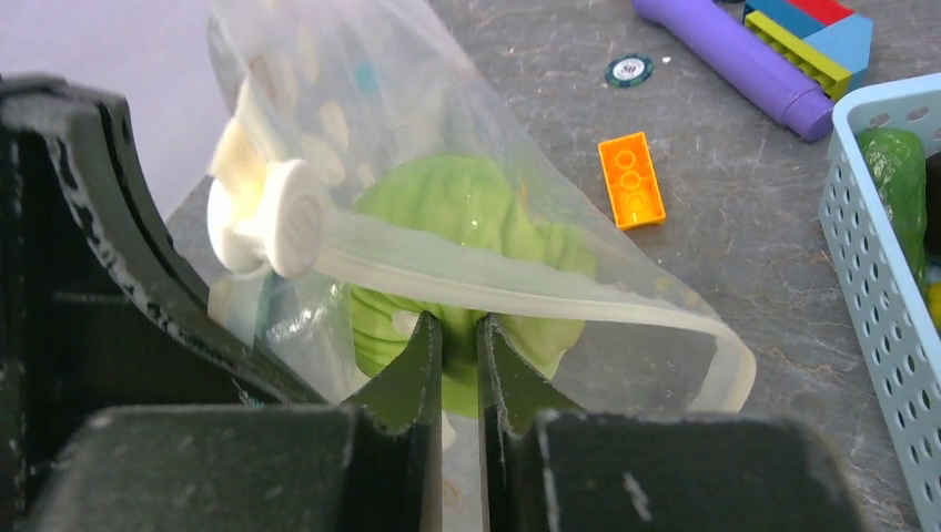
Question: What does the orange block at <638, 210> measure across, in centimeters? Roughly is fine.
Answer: 3cm

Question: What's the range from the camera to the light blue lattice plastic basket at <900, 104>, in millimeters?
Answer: 231mm

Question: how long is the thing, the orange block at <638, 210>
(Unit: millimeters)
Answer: 63mm

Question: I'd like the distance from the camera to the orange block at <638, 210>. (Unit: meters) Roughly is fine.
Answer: 0.32m

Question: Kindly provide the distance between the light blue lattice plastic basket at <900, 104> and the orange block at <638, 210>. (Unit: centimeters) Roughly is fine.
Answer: 14cm

